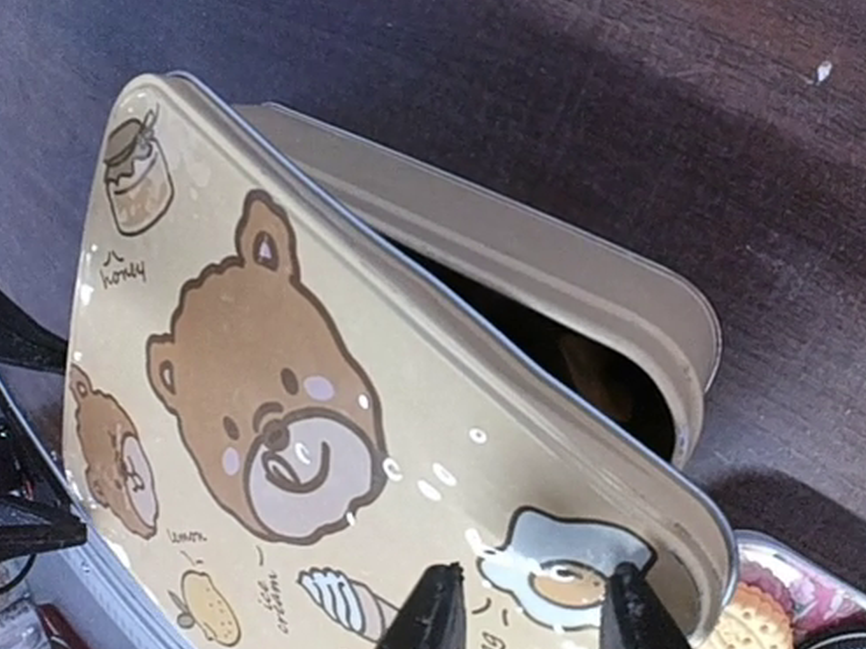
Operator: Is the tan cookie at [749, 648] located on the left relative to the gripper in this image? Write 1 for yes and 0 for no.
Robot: 0
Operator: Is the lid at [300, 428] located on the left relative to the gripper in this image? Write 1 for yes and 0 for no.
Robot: 1
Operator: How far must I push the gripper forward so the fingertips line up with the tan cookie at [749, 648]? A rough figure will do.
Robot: 2 cm
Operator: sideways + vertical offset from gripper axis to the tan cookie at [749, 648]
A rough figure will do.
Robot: 6 cm to the right / 7 cm down
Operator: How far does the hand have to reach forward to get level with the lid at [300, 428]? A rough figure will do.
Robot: 3 cm
